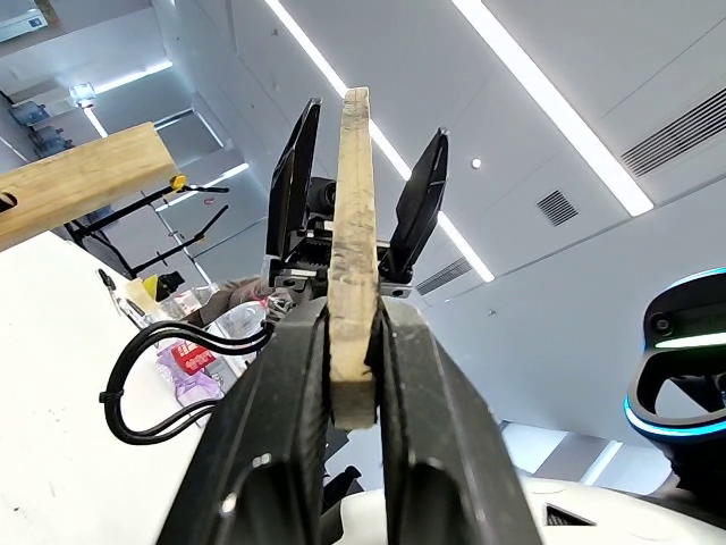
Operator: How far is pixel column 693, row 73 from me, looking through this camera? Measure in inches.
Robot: 49.2
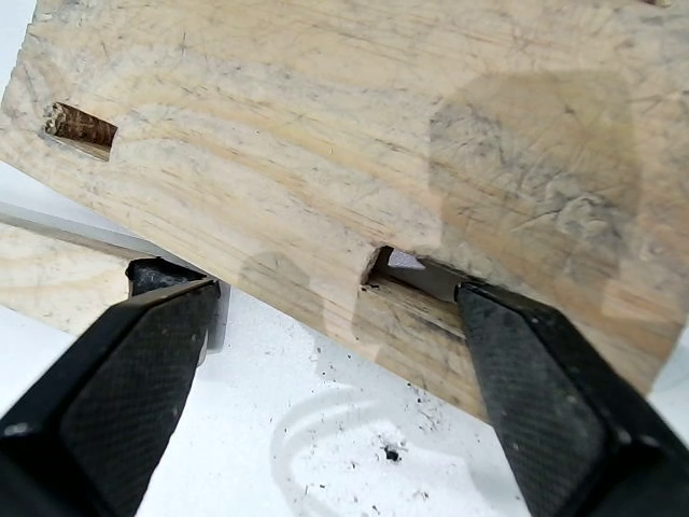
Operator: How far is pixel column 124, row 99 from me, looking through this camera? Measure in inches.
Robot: 4.6
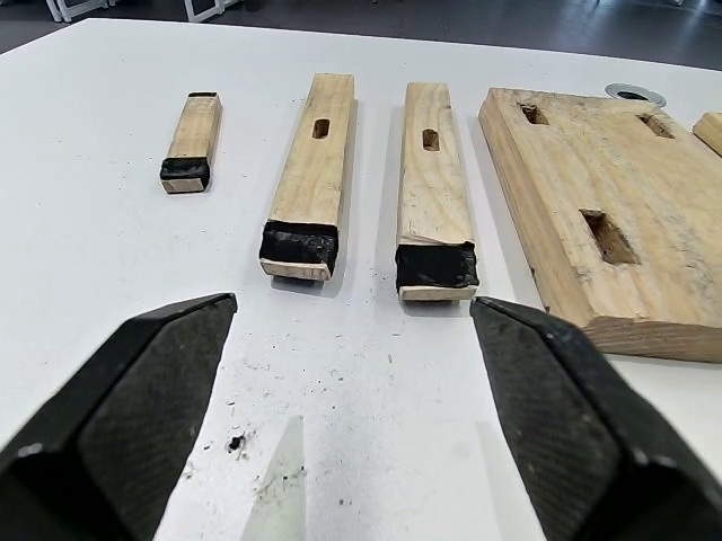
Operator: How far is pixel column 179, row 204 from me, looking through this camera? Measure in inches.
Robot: 8.2
